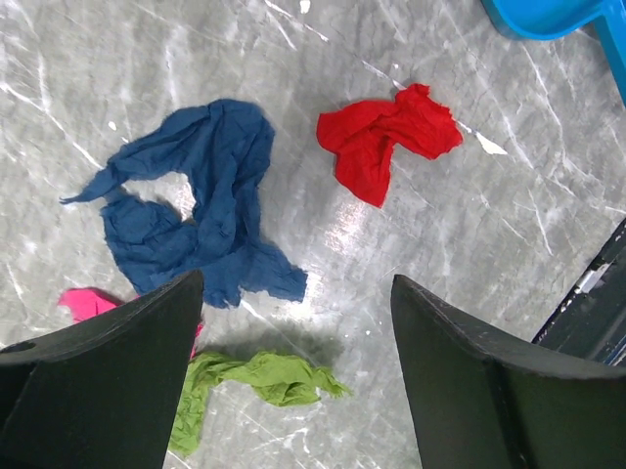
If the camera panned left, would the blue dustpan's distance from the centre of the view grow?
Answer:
yes
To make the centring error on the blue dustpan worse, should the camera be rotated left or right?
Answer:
left
